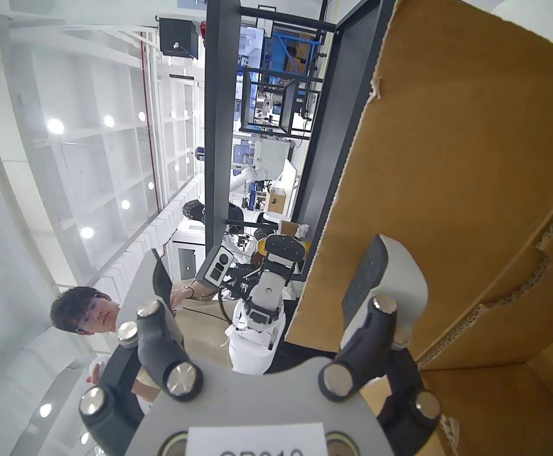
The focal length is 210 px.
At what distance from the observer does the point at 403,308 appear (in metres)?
0.072

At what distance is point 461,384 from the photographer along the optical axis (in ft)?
0.538

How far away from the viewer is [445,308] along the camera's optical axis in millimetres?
145

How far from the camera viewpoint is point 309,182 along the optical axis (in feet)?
2.523

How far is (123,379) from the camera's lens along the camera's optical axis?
0.069 meters

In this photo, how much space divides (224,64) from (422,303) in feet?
1.911

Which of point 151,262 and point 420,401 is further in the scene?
point 151,262

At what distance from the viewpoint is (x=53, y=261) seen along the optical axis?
339.1 centimetres

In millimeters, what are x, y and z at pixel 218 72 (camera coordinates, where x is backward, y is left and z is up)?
(-429, 105, 329)

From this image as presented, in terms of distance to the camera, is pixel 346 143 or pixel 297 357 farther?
pixel 297 357

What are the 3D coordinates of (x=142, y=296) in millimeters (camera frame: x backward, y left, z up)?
(-87, 53, -29)

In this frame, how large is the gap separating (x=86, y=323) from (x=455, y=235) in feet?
3.580

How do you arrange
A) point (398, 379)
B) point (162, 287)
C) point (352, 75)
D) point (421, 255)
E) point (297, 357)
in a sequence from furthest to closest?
point (297, 357) → point (352, 75) → point (421, 255) → point (162, 287) → point (398, 379)

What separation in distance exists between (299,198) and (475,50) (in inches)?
30.44

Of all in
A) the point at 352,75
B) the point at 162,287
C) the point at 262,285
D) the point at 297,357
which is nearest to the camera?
the point at 162,287

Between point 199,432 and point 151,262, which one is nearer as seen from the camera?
point 199,432

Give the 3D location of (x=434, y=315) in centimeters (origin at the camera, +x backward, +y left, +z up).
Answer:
(-15.0, -12.7, -6.7)

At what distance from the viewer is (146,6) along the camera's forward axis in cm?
232.4

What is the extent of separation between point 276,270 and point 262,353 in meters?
0.241

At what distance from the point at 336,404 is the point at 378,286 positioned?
0.039 meters

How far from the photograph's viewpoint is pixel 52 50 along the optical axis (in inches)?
110.08

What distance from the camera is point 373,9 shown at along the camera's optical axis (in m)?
0.418
